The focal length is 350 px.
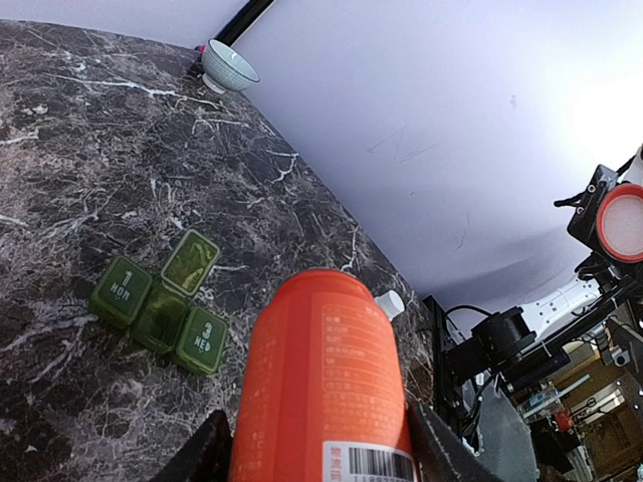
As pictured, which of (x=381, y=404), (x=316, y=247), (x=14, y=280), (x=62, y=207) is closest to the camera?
(x=381, y=404)

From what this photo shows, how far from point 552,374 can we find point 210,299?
86.2cm

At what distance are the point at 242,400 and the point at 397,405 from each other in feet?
0.14

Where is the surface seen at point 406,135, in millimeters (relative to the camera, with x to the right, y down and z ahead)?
(183, -211, 637)

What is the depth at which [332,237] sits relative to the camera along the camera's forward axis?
50.6cm

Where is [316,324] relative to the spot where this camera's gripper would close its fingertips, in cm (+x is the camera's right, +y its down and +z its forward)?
(-0.1, -3.0, 0.5)

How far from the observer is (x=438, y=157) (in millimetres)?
632

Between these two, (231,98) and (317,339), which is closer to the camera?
(317,339)

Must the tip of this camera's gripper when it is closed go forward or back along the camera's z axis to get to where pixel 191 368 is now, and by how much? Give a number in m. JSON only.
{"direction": "forward", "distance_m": 0.095}

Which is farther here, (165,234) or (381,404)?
(165,234)

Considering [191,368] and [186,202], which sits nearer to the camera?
[191,368]

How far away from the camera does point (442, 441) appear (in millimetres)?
69

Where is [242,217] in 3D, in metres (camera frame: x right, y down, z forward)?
(-0.075, -0.027, 0.362)

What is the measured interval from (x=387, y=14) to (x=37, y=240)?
2.226ft

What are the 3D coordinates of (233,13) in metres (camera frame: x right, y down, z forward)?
(-0.167, -0.481, 0.601)

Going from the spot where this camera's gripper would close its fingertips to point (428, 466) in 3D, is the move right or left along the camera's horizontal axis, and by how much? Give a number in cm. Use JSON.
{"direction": "right", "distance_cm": 2.7}

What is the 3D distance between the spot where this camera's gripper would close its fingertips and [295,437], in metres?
0.03

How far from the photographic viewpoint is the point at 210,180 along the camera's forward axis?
35.7 cm

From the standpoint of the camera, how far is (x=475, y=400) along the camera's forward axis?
50.9cm

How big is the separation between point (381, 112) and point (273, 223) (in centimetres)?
37.4

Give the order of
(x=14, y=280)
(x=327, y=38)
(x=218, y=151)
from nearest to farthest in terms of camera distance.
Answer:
1. (x=14, y=280)
2. (x=218, y=151)
3. (x=327, y=38)

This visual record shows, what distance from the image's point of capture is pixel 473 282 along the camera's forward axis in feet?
2.26

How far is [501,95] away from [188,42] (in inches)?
24.58

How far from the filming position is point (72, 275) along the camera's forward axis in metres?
0.17

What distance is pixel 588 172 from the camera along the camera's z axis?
1.771 ft

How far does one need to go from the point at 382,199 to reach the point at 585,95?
1.614ft

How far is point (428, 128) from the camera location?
0.62 meters
